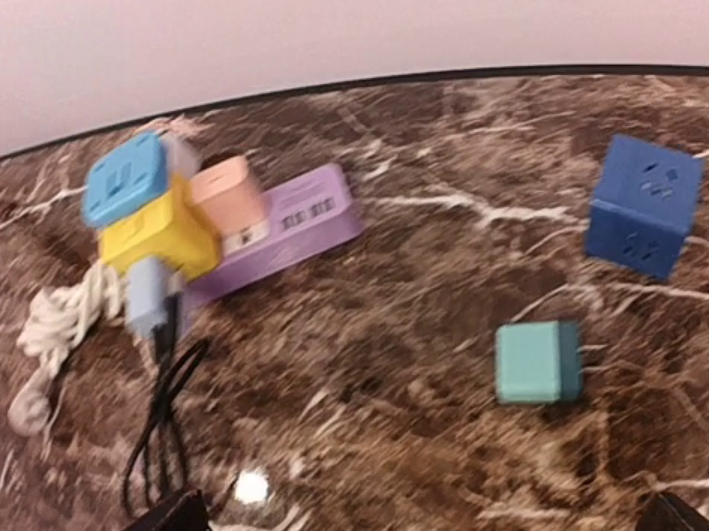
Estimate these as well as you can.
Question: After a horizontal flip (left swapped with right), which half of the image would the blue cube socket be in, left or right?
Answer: left

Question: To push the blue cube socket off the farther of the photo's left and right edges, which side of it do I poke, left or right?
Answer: right

